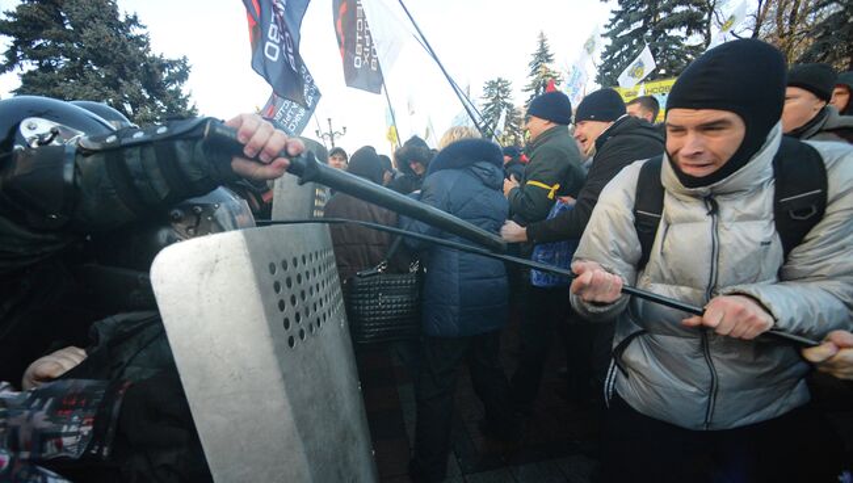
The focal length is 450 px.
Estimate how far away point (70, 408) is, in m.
0.644
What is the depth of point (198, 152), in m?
0.765
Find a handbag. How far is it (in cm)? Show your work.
Pixel: (383, 302)
Endpoints: (365, 343), (400, 238)
Size in pixels = sqrt((400 - 365)^2 + (343 - 238)^2) = 111 px
True size: about 38.8 cm
Depth = focal length * true size / size in pixels = 450 * 38.8 / 111 = 157.3 cm
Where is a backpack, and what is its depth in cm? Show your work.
Pixel: (786, 196)
Endpoints: (634, 210), (826, 187)
Size in pixels = sqrt((826 - 634)^2 + (210 - 187)^2) = 193 px
True size: about 39.9 cm
Depth = focal length * true size / size in pixels = 450 * 39.9 / 193 = 93.0 cm
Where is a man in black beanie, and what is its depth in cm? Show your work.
Pixel: (530, 209)
Endpoints: (525, 414), (551, 93)
Size in pixels = sqrt((551 - 525)^2 + (414 - 93)^2) = 322 px
True size: about 135.8 cm
Depth = focal length * true size / size in pixels = 450 * 135.8 / 322 = 189.8 cm
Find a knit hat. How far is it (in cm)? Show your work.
Pixel: (734, 93)
Endpoints: (702, 185), (753, 40)
Size in pixels = sqrt((753 - 702)^2 + (185 - 40)^2) = 154 px
True size: about 31.6 cm
Depth = focal length * true size / size in pixels = 450 * 31.6 / 154 = 92.3 cm
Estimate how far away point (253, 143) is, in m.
0.727
